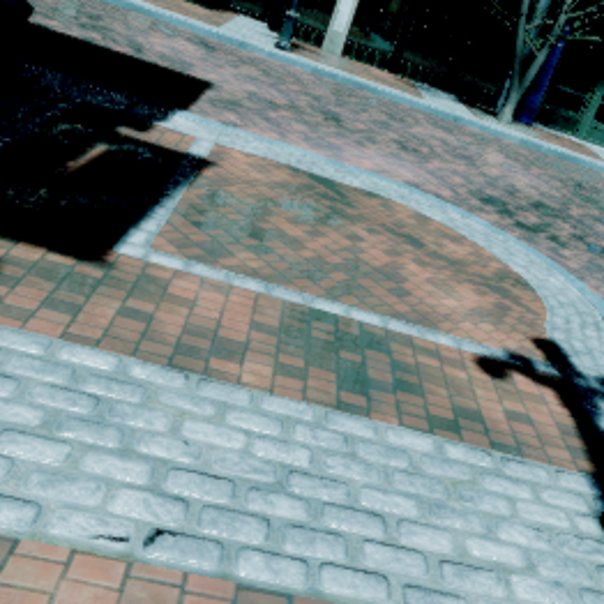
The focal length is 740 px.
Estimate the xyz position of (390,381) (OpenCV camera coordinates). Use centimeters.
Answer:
(57, 47, 456)

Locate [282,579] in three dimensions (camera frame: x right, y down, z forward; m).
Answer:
(-0.05, 1.03, 2.95)

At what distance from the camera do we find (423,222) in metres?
8.16

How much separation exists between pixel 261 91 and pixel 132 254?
782 centimetres

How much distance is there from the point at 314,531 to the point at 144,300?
1936 mm

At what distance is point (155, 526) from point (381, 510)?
1.02 metres

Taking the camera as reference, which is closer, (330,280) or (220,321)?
(220,321)

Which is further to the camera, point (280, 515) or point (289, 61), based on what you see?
point (289, 61)

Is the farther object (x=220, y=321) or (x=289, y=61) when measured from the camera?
(x=289, y=61)

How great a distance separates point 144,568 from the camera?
2.87 meters

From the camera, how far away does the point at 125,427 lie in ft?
11.4

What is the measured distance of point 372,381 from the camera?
450 cm

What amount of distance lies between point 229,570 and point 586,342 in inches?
165

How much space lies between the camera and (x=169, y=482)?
3249 mm

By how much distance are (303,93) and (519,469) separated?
10.3m

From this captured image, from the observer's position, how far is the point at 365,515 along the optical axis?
134 inches

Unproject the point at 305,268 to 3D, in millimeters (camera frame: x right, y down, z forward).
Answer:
(57, -277, 5705)

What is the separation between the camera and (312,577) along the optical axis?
9.85ft

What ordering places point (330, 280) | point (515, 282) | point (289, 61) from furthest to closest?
point (289, 61), point (515, 282), point (330, 280)

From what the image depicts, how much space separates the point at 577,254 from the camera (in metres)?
9.08

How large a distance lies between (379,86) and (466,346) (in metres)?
12.2

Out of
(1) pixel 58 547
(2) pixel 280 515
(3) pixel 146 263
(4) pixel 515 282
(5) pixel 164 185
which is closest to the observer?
(1) pixel 58 547

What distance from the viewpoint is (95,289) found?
454cm
